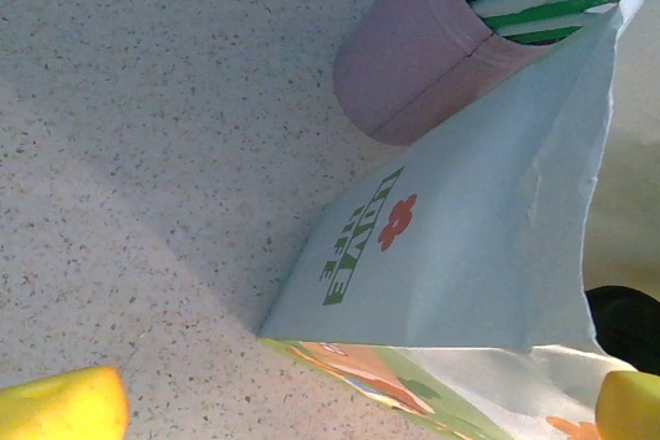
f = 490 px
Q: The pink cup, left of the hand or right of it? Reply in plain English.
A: From the hand's current position, the pink cup is to the right.
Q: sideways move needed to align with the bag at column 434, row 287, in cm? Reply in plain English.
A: Measured sideways from the fingers, the position of the bag at column 434, row 287 is 2.0 cm to the right.
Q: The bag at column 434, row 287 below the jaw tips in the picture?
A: No.
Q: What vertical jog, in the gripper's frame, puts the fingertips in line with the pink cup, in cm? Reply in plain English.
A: Aligning the fingers with the pink cup, as seen in the wrist camera, takes a vertical move of 2.8 cm up.
